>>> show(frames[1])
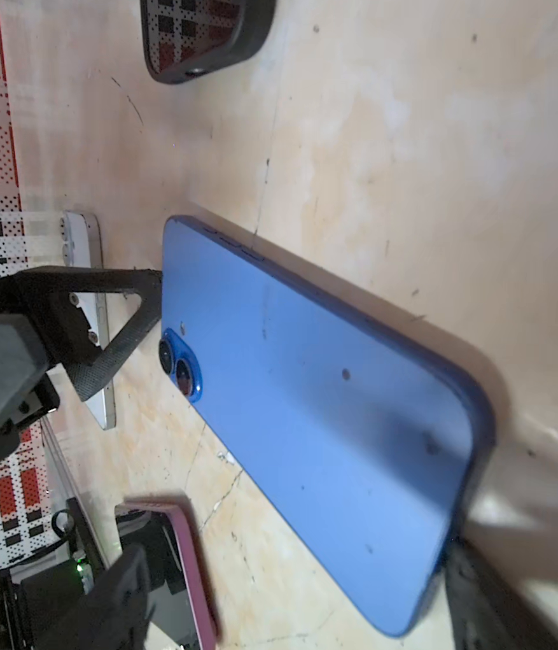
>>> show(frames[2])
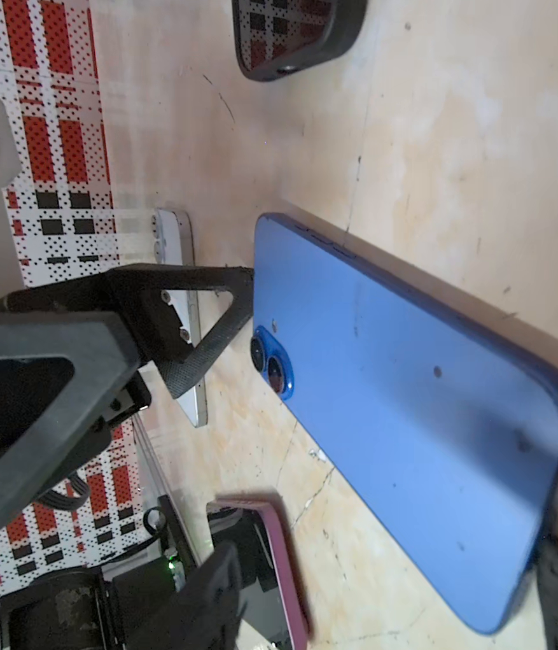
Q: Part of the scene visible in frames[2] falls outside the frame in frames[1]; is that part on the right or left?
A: left
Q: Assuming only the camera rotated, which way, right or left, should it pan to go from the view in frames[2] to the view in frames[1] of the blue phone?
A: right
